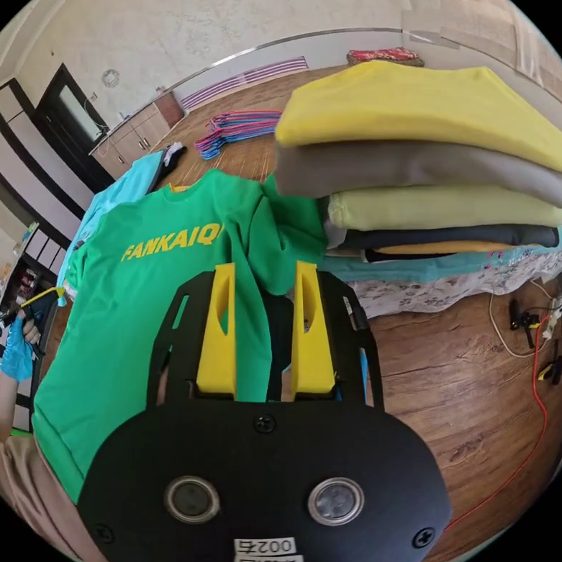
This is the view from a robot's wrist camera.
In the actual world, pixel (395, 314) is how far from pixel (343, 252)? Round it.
64 centimeters

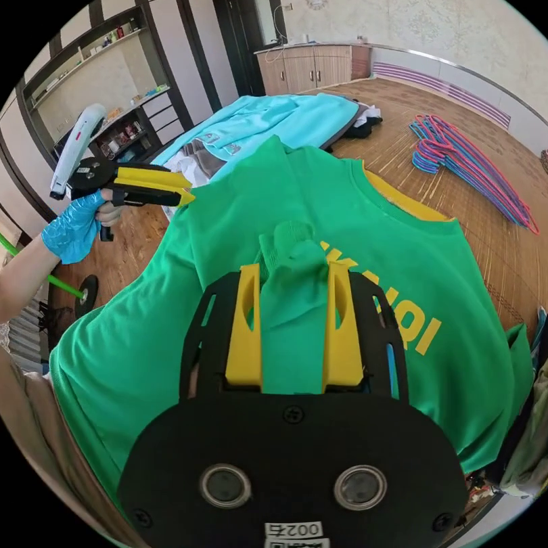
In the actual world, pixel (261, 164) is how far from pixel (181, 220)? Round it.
18 centimeters

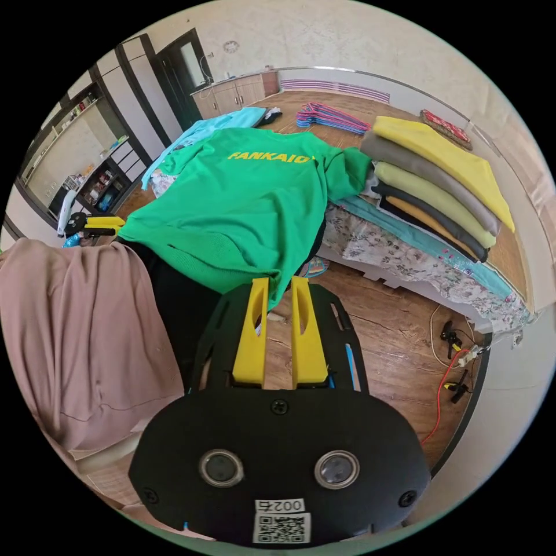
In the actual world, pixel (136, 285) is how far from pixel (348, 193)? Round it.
48 centimeters

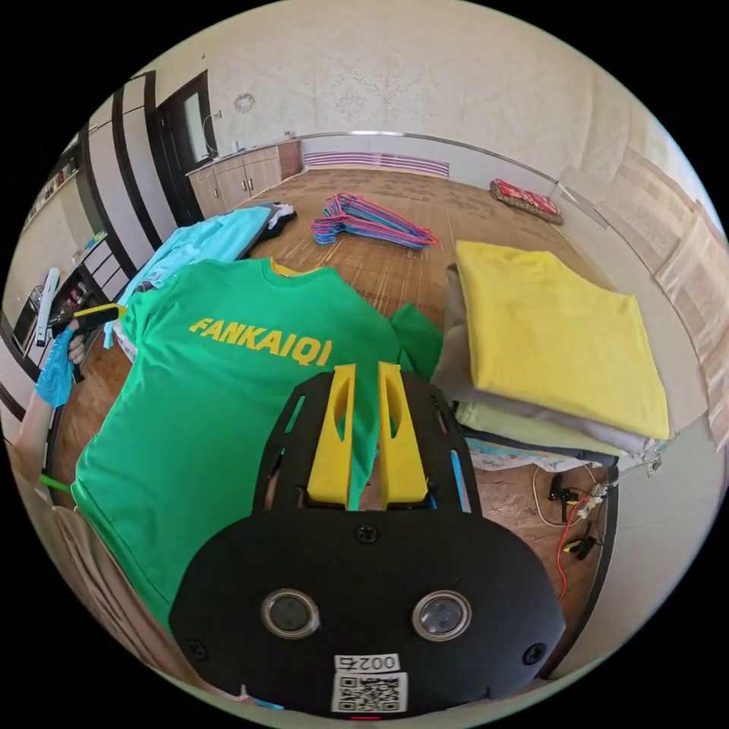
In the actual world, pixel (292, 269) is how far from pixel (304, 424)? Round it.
53 centimeters

